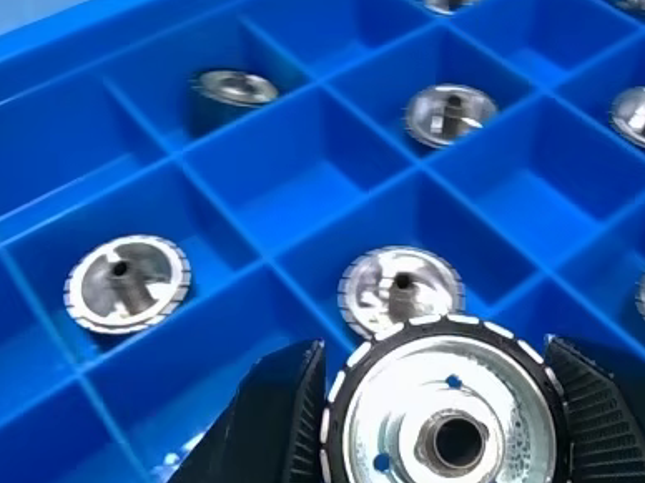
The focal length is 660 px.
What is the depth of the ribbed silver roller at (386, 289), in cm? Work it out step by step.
Actual span ≈ 3.5 cm
Opposite edges: (340, 302), (455, 270)
Span in pixels = sqrt((455 - 340)^2 + (302 - 270)^2) = 119 px
Distance from the camera = focal length * actual span / span in pixels = 660 * 3.5 / 119 = 19.4 cm
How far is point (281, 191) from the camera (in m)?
0.228
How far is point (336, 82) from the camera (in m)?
0.215
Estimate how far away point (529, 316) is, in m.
0.183
